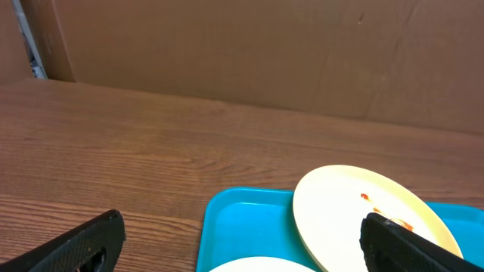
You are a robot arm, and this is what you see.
Estimate the sideways and vertical offset of the tray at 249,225 from the gripper's line of sight. Reply in plain English. 0.9 centimetres right and 15.5 centimetres down in the tool frame.
Which way should the end effector shift to line up with the yellow plate at 342,192, left or right? Reply in plain English. The yellow plate at 342,192? right.
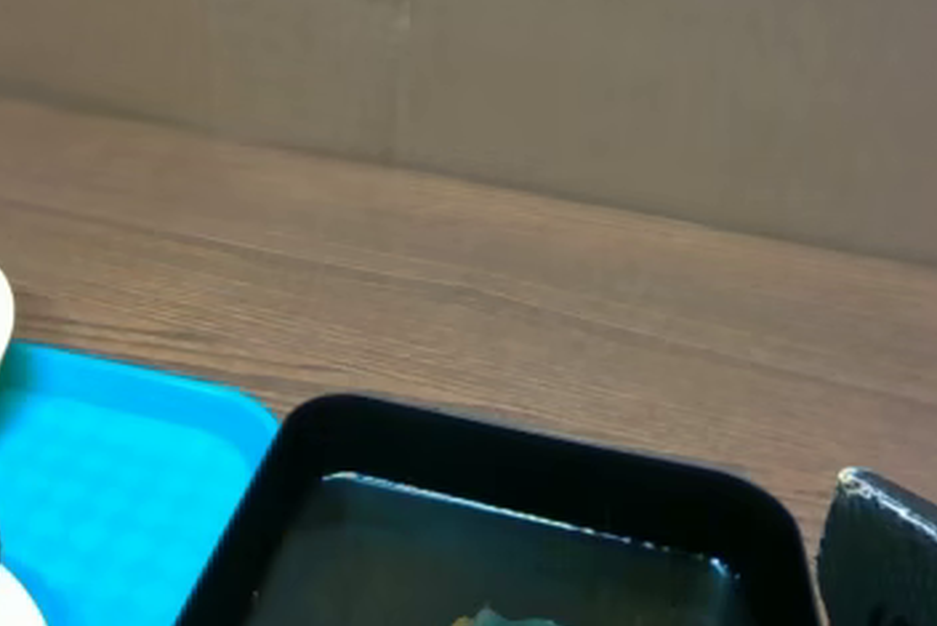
Which way should the end effector shift to line up with the tray at 118,448, left or right? Reply in plain English. The tray at 118,448? left.
